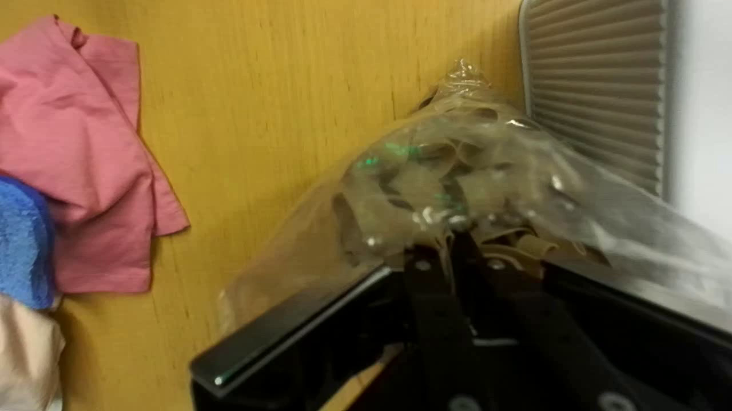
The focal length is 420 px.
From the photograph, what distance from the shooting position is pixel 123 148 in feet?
1.100

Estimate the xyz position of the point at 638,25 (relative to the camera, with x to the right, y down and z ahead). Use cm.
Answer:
(10.1, -6.7, 15.5)

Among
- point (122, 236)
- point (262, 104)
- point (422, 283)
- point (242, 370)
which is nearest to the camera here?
point (242, 370)

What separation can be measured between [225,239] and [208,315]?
0.081 metres

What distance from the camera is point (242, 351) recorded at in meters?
0.091

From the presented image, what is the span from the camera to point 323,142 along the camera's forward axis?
1.091ft

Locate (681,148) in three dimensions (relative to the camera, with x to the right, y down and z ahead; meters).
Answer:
(0.113, -0.020, 0.149)

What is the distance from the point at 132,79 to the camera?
1.092 feet

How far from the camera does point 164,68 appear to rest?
0.330 meters

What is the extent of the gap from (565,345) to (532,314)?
0.039ft

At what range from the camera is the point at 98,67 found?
327 millimetres

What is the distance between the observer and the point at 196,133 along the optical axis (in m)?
0.342

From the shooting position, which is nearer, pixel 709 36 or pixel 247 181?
pixel 709 36

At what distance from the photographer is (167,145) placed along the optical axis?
34.8 centimetres

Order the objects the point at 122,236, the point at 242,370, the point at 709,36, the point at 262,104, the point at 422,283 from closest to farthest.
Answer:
the point at 242,370 < the point at 422,283 < the point at 709,36 < the point at 262,104 < the point at 122,236

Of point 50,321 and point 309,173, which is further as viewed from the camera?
point 50,321

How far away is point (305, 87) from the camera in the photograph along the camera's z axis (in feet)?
1.056

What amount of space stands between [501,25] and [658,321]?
0.249 m

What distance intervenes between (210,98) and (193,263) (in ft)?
0.485

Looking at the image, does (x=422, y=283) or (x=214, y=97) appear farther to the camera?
(x=214, y=97)

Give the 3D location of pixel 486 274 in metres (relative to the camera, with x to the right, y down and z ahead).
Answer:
(0.034, 0.020, 0.120)

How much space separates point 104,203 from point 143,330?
0.480 feet

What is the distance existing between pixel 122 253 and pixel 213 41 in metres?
0.196
